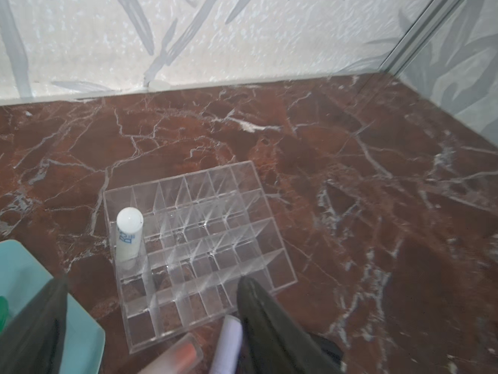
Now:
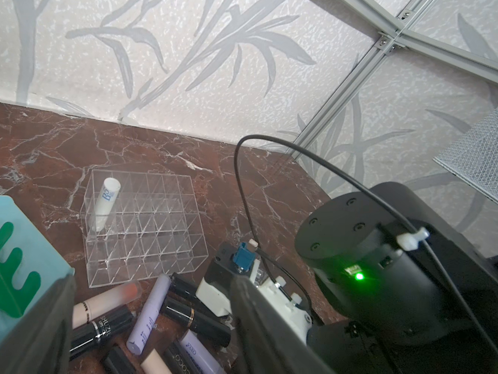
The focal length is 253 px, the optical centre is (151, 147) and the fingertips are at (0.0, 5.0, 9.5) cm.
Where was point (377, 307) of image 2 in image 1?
out of view
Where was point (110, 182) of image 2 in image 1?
[127, 218]
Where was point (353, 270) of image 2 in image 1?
out of view
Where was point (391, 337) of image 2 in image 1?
out of view
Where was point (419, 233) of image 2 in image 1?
out of view
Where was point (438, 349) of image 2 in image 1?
out of view
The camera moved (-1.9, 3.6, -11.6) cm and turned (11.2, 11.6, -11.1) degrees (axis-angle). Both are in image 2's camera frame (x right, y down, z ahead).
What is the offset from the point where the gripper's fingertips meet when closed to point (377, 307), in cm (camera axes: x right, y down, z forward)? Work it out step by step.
In image 1: out of view, so can't triangulate
Estimated depth ≈ 13.5 cm
Right of the camera ≈ 12.1 cm
Down from the camera ≈ 8.1 cm
Offset = (right, down, depth) − fingertips = (12.1, 8.1, 13.5) − (0.0, 5.0, 9.5) = (12.1, 3.1, 4.0) cm
Between the fingers? no
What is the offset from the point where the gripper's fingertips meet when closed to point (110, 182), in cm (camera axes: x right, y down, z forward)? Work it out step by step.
In image 1: (127, 218)
Lens distortion: small
Corrected for the turn = (127, 218) rotated by (-11.2, -11.6, 11.1) degrees = (49, 268)
Shift in y = 268 − 182 = 86 px
Pixels from centre = 268 − 147 = 121 px
Depth = (focal length × move down − pixels from centre × move ahead) ÷ shift = (253 × 3.6 − 121 × (-11.6)) ÷ 86 = (910.8 − (-1403.6)) ÷ 86 = 2314.4 ÷ 86 = 26.9 cm
Right of the camera ≈ -4.3 cm
Down from the camera ≈ 3.5 cm
Offset = (right, down, depth) − fingertips = (-4.3, 3.5, 26.9) − (0.0, 5.0, 9.5) = (-4.3, -1.5, 17.4) cm
Between the fingers? no
